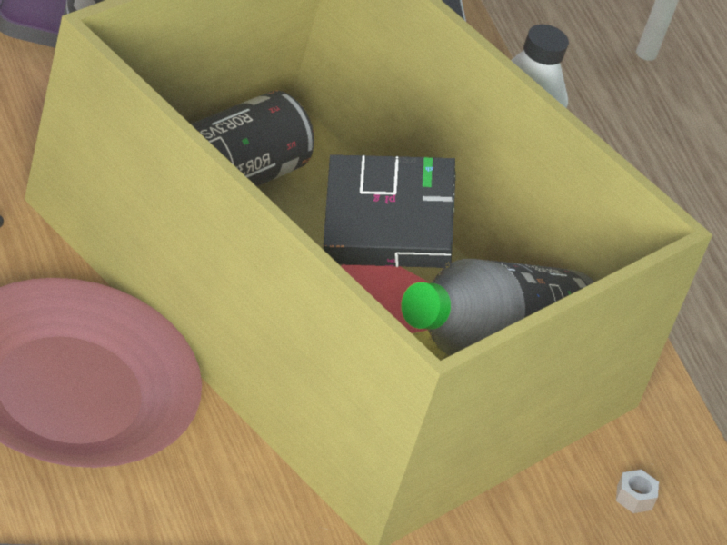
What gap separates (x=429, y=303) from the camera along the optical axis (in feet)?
5.98

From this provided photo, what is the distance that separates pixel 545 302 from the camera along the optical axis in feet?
6.21

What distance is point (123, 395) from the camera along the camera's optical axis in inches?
74.62

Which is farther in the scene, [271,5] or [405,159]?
[271,5]

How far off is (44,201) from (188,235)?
16.0 centimetres

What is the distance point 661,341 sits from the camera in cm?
196.0

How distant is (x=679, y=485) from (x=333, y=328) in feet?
1.01

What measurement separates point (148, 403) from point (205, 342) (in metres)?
0.06

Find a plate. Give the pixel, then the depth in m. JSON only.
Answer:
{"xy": [91, 374], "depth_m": 1.902}

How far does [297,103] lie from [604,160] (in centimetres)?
25.3

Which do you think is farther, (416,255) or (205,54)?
(205,54)

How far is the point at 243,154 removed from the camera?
2.02 metres

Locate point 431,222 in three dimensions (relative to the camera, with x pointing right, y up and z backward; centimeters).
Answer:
(4.4, 3.3, -185.6)

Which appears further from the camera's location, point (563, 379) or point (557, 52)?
point (557, 52)

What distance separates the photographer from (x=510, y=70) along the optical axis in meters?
1.98

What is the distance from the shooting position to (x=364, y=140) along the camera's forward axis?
83.36 inches

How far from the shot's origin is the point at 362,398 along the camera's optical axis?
5.923 ft

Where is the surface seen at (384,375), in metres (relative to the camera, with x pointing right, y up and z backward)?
(0.013, -0.065, -1.780)
